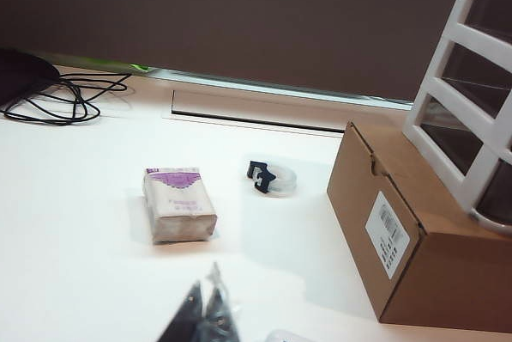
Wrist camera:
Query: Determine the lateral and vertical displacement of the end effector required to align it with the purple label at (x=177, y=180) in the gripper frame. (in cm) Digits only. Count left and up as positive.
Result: [+5.6, -12.4]
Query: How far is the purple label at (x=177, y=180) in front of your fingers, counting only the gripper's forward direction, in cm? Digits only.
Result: 23.5
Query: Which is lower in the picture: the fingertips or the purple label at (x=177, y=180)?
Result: the fingertips
